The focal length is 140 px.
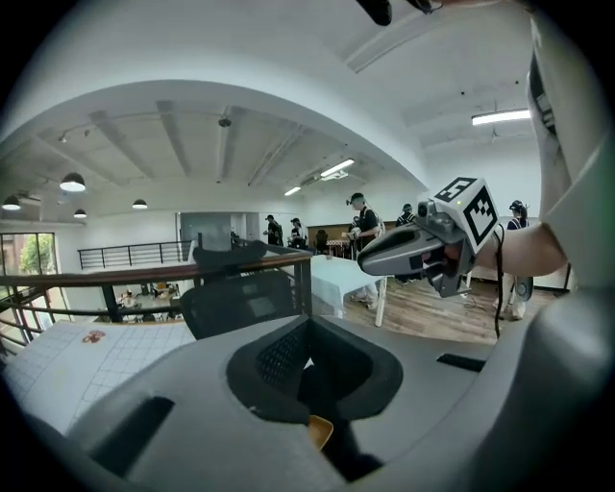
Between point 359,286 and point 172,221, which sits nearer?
point 359,286

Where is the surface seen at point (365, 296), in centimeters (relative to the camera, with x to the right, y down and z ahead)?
(91.5, 82.7, 213.7)

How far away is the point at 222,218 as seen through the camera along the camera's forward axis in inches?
236.36

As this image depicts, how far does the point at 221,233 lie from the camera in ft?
19.877

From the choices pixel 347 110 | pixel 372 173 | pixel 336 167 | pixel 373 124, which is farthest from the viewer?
pixel 372 173

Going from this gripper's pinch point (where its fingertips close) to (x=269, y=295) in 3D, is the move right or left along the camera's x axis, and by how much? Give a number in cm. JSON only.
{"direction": "left", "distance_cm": 19.9}

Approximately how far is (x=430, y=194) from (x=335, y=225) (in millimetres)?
3660

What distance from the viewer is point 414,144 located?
2345 mm

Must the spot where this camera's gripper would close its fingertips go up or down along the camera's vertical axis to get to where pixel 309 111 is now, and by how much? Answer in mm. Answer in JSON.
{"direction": "up", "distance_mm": 1161}

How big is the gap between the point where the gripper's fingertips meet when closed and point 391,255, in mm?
120

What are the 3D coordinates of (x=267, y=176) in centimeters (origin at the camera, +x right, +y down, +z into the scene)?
(-158.4, -270.3, 540.6)

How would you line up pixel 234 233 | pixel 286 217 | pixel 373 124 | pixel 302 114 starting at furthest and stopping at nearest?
pixel 286 217
pixel 234 233
pixel 373 124
pixel 302 114

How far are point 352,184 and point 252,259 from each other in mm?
5325

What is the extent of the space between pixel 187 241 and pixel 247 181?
368.5cm

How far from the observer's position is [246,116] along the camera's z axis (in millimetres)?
2315

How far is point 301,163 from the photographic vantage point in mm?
4539

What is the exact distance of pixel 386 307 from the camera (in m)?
2.033

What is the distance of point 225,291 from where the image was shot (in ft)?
1.911

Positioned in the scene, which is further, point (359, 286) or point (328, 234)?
point (328, 234)

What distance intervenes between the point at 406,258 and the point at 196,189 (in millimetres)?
7006

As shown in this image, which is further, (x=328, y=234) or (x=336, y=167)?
(x=328, y=234)

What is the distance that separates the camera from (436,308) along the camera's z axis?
5.677ft

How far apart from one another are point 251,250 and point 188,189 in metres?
6.388

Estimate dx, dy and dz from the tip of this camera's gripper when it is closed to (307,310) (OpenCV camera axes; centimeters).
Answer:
(-1.1, 47.8, 98.8)

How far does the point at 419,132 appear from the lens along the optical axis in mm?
2341

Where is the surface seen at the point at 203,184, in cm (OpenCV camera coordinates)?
(-429.0, -248.0, 502.5)

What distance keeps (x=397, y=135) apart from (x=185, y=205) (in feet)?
22.915
